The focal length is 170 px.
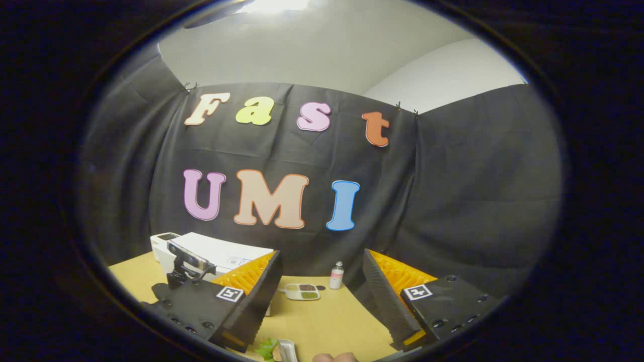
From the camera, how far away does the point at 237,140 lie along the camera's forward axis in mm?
770

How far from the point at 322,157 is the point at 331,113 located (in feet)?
1.078

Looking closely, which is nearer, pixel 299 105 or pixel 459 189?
pixel 459 189

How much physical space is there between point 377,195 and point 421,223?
318 millimetres

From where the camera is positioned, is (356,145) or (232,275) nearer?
(232,275)

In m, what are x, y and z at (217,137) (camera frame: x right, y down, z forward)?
(-0.608, -0.309, 0.745)

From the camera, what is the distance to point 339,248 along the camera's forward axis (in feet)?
2.672

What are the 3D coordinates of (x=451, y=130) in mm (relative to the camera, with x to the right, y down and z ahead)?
(713, -341, 641)

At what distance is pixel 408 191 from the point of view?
0.899 metres

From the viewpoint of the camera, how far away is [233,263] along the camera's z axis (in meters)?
0.410

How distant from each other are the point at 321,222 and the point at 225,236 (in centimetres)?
52.0

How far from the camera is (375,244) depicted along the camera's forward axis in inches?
34.68

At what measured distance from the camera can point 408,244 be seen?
763mm

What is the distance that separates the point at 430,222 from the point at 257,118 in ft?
3.750

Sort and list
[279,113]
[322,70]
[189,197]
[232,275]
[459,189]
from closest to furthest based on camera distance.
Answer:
[232,275]
[459,189]
[189,197]
[279,113]
[322,70]

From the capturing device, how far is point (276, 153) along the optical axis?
80.0cm

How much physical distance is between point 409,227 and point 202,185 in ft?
3.885

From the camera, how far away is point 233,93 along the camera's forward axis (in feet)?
2.626

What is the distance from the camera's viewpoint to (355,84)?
7.030 feet

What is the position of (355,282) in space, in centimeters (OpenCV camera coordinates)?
(20.0, 69.1, 82.4)

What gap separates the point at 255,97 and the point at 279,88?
0.175m

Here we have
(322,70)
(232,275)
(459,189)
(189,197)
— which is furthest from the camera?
(322,70)
